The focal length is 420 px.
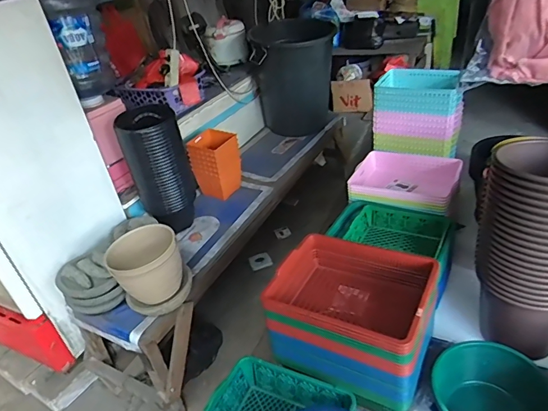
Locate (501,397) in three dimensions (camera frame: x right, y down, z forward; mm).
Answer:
(587, 496, 1079)

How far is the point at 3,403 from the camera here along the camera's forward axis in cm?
168.9

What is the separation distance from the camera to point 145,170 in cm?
159.8

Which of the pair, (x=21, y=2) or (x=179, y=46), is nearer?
(x=21, y=2)

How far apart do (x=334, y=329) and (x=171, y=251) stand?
707 millimetres

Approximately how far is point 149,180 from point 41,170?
0.368 m

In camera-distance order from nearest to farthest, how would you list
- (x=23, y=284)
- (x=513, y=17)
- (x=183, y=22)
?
(x=513, y=17) < (x=23, y=284) < (x=183, y=22)

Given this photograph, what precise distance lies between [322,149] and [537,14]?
2275 mm

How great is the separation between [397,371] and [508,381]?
1.153 ft

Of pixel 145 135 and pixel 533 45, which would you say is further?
pixel 145 135

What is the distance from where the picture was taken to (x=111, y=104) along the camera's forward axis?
5.566ft

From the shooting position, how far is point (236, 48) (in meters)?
2.406

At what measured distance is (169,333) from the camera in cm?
152.3

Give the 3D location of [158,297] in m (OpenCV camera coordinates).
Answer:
(-0.391, 0.313, 1.416)

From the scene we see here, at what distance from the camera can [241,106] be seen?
2307 millimetres

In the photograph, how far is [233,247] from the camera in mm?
1755

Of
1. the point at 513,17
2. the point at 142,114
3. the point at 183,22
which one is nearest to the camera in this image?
the point at 513,17

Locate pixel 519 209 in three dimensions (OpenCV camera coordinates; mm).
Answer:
(556, 8, 949)

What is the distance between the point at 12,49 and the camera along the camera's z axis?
4.194 ft

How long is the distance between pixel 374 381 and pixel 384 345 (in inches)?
5.85

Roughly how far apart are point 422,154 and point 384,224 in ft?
1.193

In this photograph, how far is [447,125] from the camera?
1470 mm

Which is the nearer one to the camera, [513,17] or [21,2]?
[513,17]
